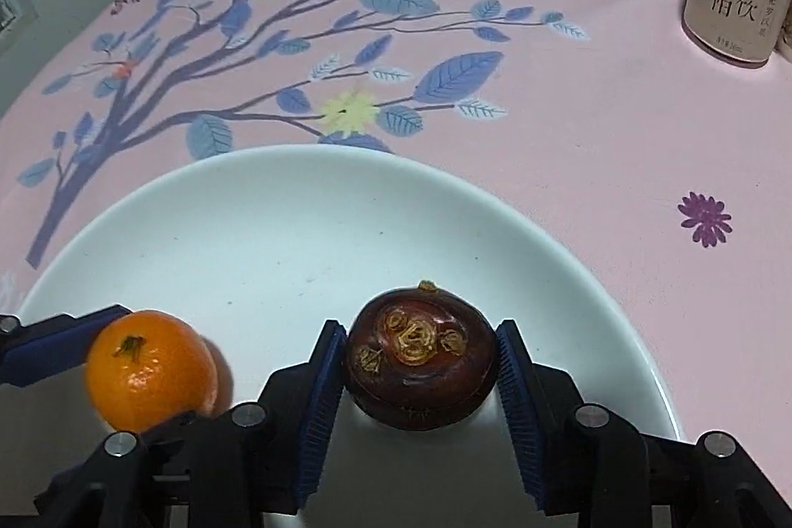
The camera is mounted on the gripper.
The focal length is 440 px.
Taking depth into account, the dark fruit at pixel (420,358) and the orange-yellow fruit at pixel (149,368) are 8 centimeters apart.
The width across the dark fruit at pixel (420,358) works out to 4 centimeters.
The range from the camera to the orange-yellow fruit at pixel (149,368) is 11 centimeters.
